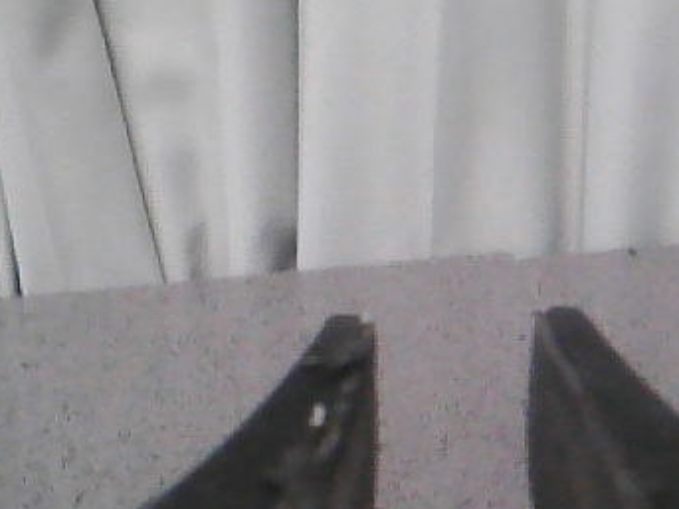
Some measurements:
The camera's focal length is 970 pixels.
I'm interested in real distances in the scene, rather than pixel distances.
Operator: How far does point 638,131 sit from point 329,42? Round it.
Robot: 20 centimeters
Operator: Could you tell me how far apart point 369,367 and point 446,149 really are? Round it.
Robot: 48 centimeters
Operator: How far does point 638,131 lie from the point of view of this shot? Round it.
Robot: 58 centimeters
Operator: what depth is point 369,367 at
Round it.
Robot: 11 centimeters
